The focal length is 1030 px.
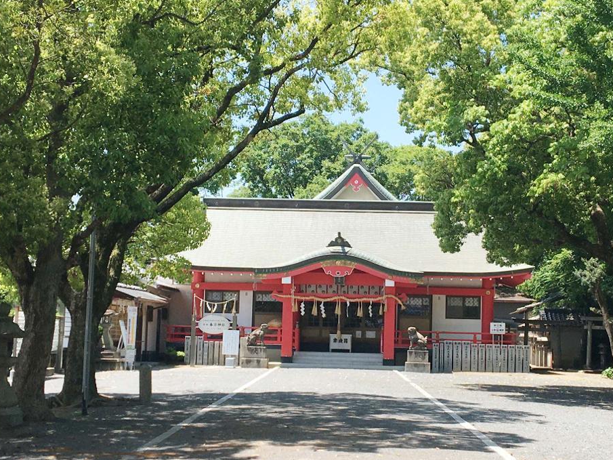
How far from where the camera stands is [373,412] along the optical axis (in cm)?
1908

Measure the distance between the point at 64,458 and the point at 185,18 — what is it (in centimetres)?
823

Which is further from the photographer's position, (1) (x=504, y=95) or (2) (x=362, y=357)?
(2) (x=362, y=357)

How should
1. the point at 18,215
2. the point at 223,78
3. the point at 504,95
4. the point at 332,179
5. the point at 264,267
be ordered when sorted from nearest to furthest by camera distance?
the point at 18,215 < the point at 223,78 < the point at 504,95 < the point at 264,267 < the point at 332,179

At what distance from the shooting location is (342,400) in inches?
868

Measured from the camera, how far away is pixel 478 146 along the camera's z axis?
83.1 ft

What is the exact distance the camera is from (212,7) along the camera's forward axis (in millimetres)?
18491

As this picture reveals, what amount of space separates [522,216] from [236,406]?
341 inches

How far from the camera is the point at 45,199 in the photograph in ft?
45.8

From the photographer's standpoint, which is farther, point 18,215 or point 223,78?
point 223,78

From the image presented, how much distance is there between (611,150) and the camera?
2077 centimetres

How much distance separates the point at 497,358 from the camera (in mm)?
37521

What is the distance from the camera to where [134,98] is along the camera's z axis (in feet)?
47.5

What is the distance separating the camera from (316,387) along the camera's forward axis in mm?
26291

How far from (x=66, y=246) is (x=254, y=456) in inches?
301

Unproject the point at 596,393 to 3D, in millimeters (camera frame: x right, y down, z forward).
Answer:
(7426, 4180, 25818)

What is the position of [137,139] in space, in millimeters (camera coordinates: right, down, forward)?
(-2406, -1284, 14825)

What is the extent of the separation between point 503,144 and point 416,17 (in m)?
3.82

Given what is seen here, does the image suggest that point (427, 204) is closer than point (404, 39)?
No

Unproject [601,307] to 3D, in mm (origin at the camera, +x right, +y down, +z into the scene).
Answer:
(9749, 2569, 33304)

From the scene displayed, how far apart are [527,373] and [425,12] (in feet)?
54.4

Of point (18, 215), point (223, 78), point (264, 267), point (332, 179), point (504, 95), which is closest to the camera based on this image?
point (18, 215)

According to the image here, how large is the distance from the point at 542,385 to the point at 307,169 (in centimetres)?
4549
